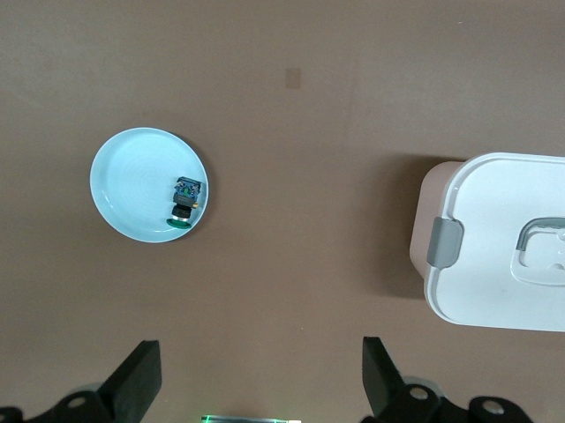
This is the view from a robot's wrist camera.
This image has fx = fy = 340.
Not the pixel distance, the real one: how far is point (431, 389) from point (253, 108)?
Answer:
roughly 48.8 cm
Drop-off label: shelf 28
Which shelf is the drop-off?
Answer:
The drop-off is shelf 28.
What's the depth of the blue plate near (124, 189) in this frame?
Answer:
It's 55.1 cm away.
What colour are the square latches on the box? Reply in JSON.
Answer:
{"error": "only one latch is visible, not several", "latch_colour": "grey"}
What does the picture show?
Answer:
A small dark toy-like object sits on a round dish on a brown surface, with a lidded container to the right and black gripper parts at the bottom.
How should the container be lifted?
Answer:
Support it from both sides, keeping it level.
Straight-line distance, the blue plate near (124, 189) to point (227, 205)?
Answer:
About 16.8 cm, straight-line.
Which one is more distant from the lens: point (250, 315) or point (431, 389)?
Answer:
Point (250, 315) is further.
